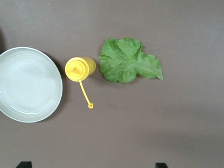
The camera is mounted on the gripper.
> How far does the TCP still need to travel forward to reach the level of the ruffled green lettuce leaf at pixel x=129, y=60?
14.5in or so.
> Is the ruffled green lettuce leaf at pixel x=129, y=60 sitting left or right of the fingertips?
For the ruffled green lettuce leaf at pixel x=129, y=60, it's right.
